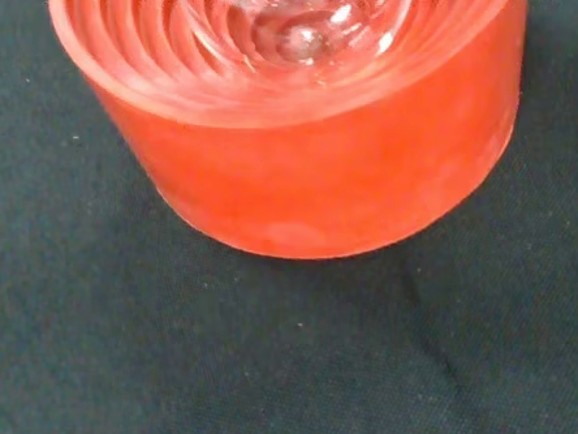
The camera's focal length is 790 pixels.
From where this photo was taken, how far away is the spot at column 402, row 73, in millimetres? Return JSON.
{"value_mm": 134}
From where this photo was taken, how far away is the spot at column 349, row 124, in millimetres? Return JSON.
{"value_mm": 134}
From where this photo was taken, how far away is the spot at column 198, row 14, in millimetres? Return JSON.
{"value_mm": 158}
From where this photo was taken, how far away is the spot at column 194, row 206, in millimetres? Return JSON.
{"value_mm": 168}
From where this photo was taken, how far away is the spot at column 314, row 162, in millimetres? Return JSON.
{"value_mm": 141}
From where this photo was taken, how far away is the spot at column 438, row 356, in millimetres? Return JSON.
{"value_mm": 161}
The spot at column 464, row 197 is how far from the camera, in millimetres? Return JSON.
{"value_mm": 171}
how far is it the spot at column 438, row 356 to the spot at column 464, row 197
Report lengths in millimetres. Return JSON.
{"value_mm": 35}
